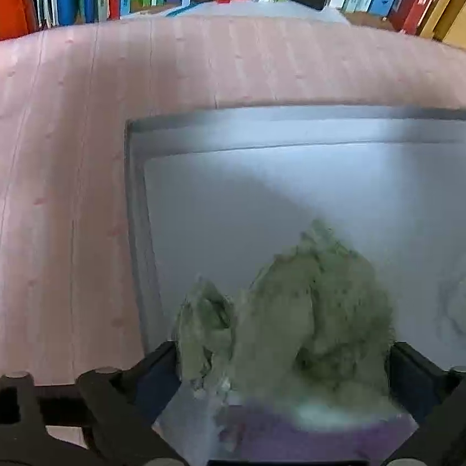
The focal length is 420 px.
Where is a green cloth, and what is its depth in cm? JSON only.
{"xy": [304, 343], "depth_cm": 11.9}
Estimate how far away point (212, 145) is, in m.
0.227
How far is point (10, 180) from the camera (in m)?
0.196
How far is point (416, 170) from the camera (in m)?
0.263
